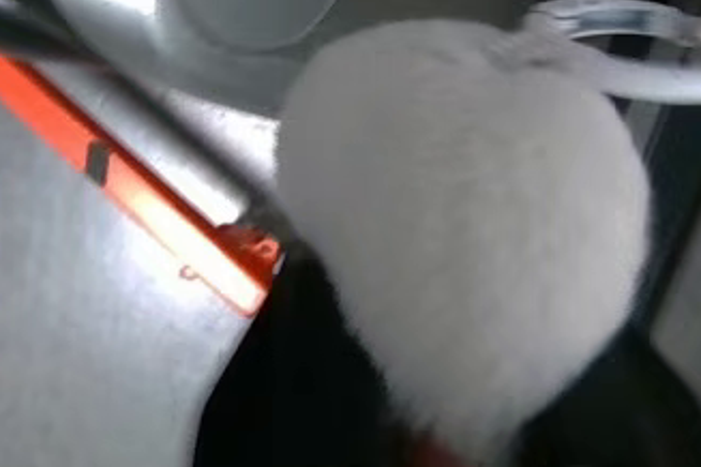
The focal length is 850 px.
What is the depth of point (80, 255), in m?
0.923
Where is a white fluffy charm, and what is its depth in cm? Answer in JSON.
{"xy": [466, 189], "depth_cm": 6.3}
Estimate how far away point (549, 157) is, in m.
0.065
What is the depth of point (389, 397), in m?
0.066
